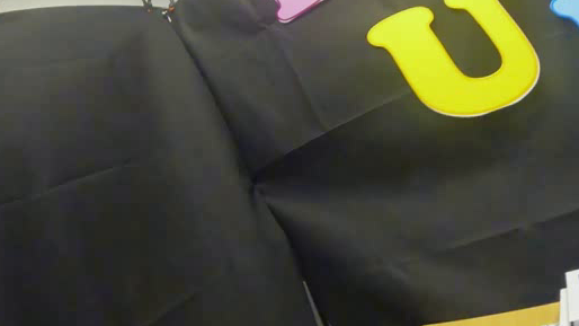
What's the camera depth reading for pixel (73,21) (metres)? The z-distance from the camera to pixel (73,21) is 0.805 m.
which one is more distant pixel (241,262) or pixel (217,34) From the camera's viewpoint, the farther of pixel (241,262) and pixel (217,34) is pixel (217,34).
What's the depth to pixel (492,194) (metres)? Pixel (492,194) appears at a camera distance of 0.687 m.
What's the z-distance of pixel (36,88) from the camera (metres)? In camera coordinates, pixel (36,88) has a depth of 0.661 m.
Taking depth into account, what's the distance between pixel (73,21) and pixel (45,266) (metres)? A straight line from pixel (73,21) to pixel (45,266) would be 0.728 m long.
